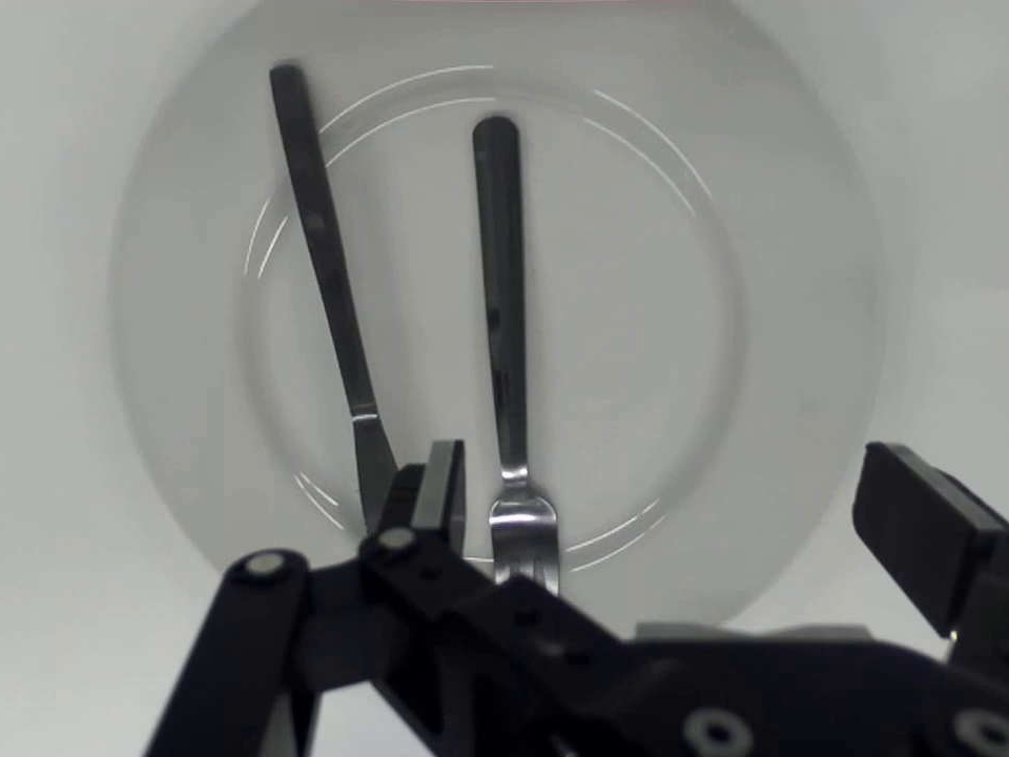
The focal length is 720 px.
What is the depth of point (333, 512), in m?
0.27
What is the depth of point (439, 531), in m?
0.12
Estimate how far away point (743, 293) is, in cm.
24.0
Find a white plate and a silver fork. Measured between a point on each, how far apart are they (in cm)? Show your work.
White plate: pixel (706, 324), depth ≈ 24.7 cm
Silver fork: pixel (523, 524), depth ≈ 26.2 cm
Difference in the image plane ≈ 9.5 cm
Depth difference = 26.2 − 24.7 = 1.5 cm
Total distance = √(difference in the image plane² + depth difference²) = √(9.5² + 1.5²) = 9.6 cm
